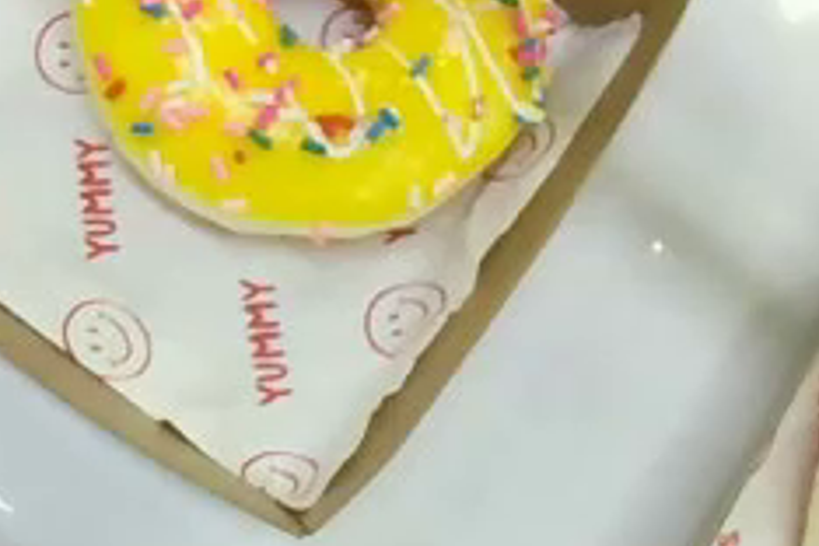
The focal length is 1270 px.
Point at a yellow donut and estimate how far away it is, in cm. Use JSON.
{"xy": [264, 127], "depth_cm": 22.4}
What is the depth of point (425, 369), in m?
0.231
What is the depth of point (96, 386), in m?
0.237
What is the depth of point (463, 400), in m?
0.252
